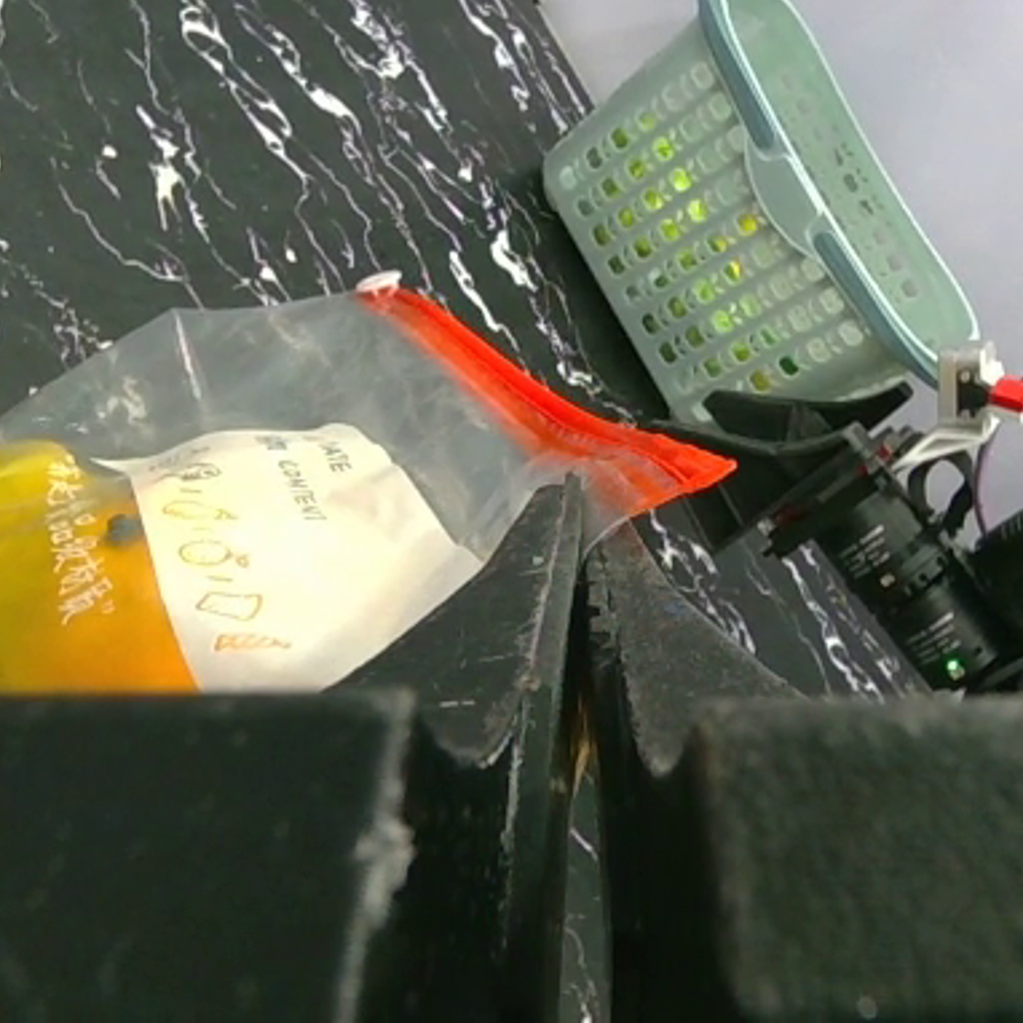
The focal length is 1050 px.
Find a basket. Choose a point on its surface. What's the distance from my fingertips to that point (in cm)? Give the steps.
Where the fingertips would meet: pixel (578, 521), depth: about 14.9 cm
Basket: pixel (761, 261), depth: about 61.5 cm
Ahead = object depth - fingertip depth = 61.5 - 14.9 = 46.6 cm
Right of the fingertips: about 10.1 cm
Down from the fingertips: about -9.3 cm
Straight-line distance = sqrt(ahead^2 + right^2 + down^2) = sqrt(46.6^2 + 10.1^2 + (-9.3)^2) = 48.6 cm
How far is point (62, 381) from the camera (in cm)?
35.2
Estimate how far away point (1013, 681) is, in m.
0.524
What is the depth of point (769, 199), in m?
0.597
